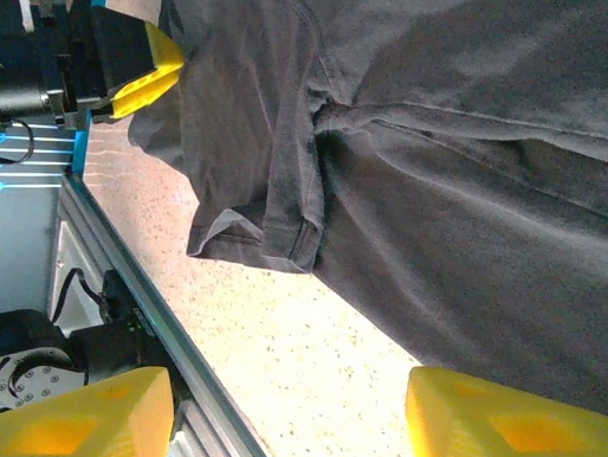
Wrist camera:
distance from camera to the point at (109, 71) (m)	0.305
the point at (212, 316) depth from viewpoint (m)	0.384
closer one (the point at (422, 424), the point at (30, 31))	point at (422, 424)
the point at (160, 388) z distance from camera (m)	0.086
distance camera to the point at (350, 191) (m)	0.257
depth reading for the point at (363, 290) (m)	0.255
